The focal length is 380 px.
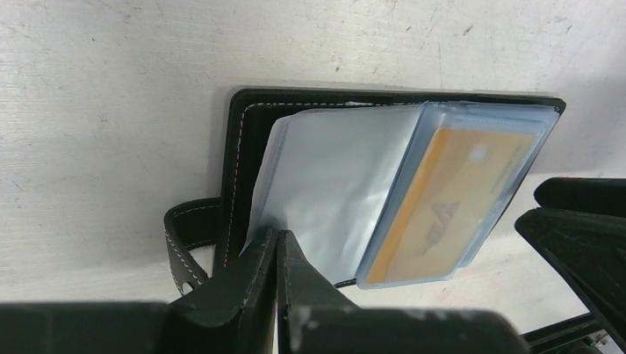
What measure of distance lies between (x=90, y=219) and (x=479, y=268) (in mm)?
237

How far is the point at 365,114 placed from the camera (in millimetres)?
135

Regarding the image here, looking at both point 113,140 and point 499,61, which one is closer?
point 113,140

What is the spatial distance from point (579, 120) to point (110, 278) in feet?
0.772

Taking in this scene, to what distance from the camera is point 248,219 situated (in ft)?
0.451

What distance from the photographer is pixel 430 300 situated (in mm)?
256

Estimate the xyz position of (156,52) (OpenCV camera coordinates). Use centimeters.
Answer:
(-4.1, -3.3, 9.9)

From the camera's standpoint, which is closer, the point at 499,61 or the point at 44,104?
the point at 44,104

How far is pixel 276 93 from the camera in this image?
11.9 cm

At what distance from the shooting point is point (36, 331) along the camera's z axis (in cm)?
2.9

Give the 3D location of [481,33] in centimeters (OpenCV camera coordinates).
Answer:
(6.2, -5.2, 14.5)

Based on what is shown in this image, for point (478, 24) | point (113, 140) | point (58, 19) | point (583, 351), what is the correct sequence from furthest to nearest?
point (583, 351) → point (478, 24) → point (113, 140) → point (58, 19)

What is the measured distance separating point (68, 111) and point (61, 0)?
2.8 cm

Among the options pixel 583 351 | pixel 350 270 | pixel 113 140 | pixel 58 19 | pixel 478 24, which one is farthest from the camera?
pixel 583 351

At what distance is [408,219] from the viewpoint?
16.8cm

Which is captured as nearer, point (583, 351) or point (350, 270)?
point (350, 270)

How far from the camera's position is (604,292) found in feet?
0.523

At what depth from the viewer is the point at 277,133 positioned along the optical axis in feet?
0.406

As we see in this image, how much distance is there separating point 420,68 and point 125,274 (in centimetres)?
13.2

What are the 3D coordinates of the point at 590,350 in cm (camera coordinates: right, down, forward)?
(33.4, 21.0, 46.6)

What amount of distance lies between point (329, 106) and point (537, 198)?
0.451ft

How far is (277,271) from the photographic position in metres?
0.101

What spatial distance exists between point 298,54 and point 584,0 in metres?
0.123
